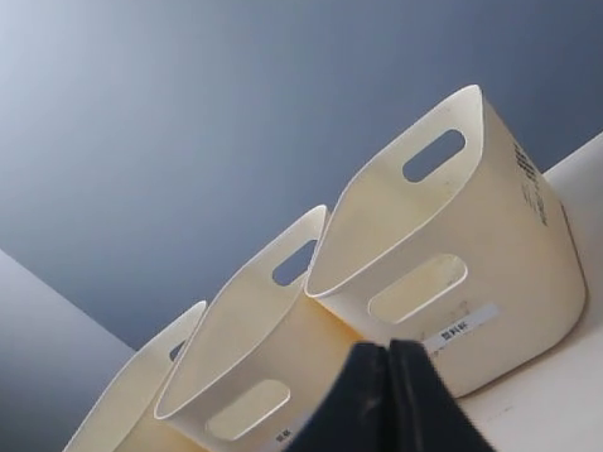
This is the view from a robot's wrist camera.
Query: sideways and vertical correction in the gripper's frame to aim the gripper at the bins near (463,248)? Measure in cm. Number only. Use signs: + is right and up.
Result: 5.1, -8.8
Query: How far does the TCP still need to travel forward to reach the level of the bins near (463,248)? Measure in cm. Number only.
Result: 27.6
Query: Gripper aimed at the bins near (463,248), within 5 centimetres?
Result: no
